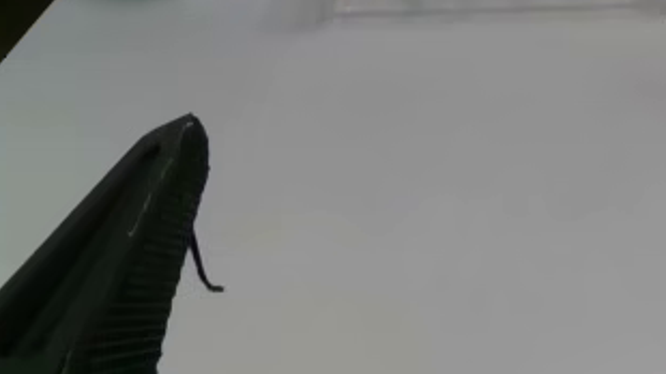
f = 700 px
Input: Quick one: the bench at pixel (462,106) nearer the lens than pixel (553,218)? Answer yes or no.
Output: No
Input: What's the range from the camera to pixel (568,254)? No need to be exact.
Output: Roughly 29 centimeters
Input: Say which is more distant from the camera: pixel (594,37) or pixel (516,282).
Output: Pixel (594,37)
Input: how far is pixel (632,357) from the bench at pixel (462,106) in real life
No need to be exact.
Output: Roughly 17 centimeters
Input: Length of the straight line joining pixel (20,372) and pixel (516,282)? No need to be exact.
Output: Roughly 24 centimeters
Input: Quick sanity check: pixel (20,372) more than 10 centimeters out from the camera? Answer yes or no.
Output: No
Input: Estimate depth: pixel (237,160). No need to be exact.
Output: Roughly 36 centimeters
